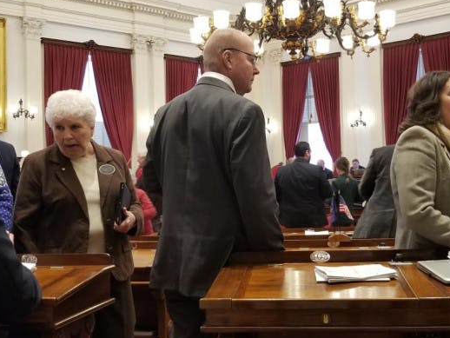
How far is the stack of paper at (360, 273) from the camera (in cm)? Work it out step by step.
Opposite edges: (314, 275), (396, 272)
Real span: about 27.2 cm
Apparent span = sqrt((396 - 314)^2 + (275 - 272)^2) = 82 px
Focal length: about 580 px
Depth = focal length * real span / apparent span = 580 * 27.2 / 82 = 192.4 cm
